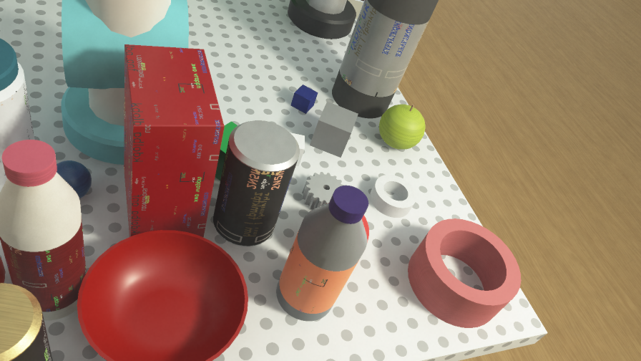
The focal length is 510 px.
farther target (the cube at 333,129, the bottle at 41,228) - the cube
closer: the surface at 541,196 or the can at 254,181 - the can at 254,181
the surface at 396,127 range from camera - 0.67 m
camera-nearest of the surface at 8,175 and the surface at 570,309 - the surface at 8,175
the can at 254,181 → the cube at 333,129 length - 0.21 m
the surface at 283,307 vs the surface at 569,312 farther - the surface at 569,312
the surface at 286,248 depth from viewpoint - 0.55 m
